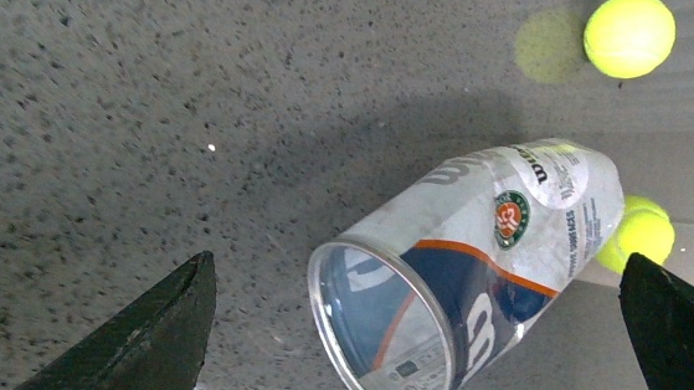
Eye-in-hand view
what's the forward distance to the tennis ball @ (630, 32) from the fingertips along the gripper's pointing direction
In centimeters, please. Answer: 30.6 cm.
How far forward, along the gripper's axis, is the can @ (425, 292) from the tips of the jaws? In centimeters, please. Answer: 4.5 cm forward.
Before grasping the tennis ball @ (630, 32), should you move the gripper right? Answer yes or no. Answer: yes
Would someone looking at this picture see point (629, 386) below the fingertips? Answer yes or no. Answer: Yes.
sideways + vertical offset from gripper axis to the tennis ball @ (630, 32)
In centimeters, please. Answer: Move 19.4 cm to the right and 2.9 cm down.
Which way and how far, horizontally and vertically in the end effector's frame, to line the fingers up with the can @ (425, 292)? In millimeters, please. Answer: In the gripper frame, pointing the fingers straight at the can @ (425, 292) calls for a shift of 10 mm to the right and 49 mm down.
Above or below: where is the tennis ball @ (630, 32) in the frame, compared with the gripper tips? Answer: In the frame, the tennis ball @ (630, 32) is above the gripper tips.
